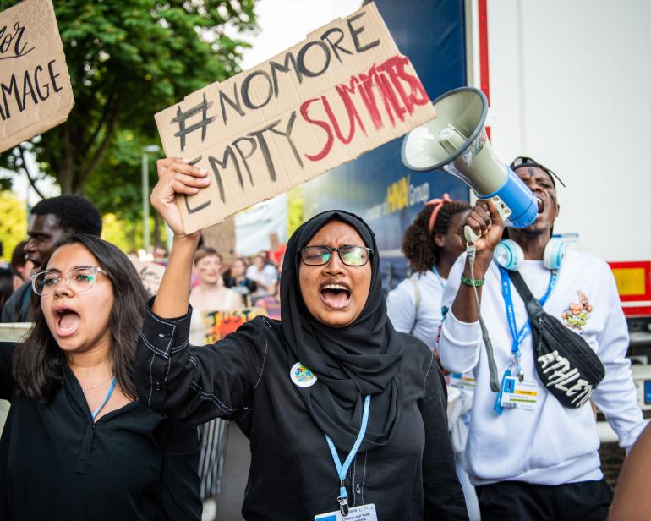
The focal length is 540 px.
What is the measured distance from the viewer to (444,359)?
231 cm

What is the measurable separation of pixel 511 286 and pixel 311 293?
99 centimetres

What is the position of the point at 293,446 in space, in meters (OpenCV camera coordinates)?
(-0.10, 0.57, 1.66)

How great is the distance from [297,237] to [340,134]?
0.56m

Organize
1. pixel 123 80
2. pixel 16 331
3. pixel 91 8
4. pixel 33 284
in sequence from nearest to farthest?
pixel 33 284
pixel 16 331
pixel 91 8
pixel 123 80

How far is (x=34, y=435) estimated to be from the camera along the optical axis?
1.85 m

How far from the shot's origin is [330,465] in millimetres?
1673

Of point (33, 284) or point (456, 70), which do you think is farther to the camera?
point (456, 70)

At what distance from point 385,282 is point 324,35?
16.1ft

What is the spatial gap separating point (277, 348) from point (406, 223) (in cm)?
337

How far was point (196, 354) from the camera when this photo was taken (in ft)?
5.20

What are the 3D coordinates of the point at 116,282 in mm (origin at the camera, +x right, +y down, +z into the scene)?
(-798, 85, 2078)

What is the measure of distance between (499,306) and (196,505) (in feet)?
4.73

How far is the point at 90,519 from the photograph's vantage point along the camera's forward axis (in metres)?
1.75

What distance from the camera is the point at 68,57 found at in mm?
10719

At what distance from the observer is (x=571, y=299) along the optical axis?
233 cm

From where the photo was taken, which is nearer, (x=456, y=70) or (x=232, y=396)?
(x=232, y=396)

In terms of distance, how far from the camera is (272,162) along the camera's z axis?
1514mm

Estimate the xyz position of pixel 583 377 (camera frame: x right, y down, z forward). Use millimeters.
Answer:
(1040, 472, 2193)

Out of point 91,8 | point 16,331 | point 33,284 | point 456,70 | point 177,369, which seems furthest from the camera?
point 91,8

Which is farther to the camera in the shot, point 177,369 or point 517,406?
point 517,406

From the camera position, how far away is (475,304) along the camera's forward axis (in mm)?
2180

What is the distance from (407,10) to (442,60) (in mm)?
1416
